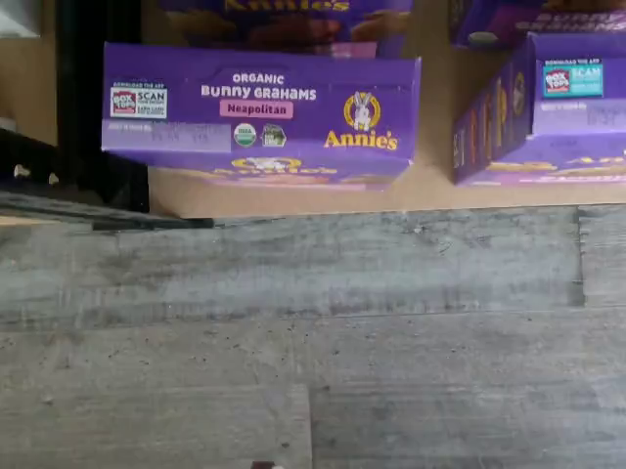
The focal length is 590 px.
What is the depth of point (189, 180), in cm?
45.9
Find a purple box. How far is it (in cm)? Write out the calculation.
Location: (242, 117)
Edges: (104, 110), (416, 126)
Size in pixels = √((416 − 104)² + (126 − 110)²) = 312 px
True size ≈ 13.5 cm
Distance = focal length × true size / size in pixels = 590 × 13.5 / 312 = 25.5 cm
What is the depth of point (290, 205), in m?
0.457
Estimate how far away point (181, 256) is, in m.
0.535
